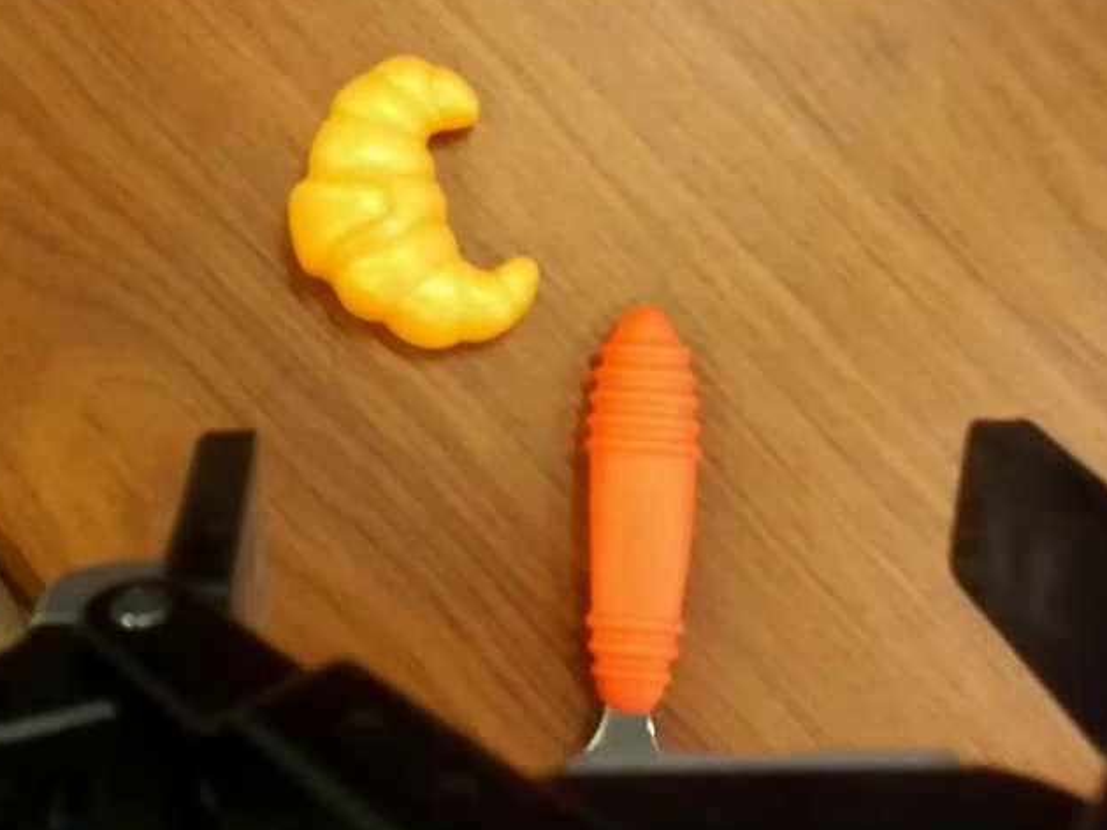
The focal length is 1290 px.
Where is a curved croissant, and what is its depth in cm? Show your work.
Pixel: (376, 247)
Endpoints: (353, 82), (447, 345)
Apparent size = √((447 − 353)² + (345 − 82)²) = 279 px
Real size ≈ 6.2 cm
Depth = focal length × real size ÷ apparent size = 1290 × 6.2 ÷ 279 = 28.7 cm
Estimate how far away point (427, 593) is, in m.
0.283
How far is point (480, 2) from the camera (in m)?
0.302
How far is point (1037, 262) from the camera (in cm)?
29.1
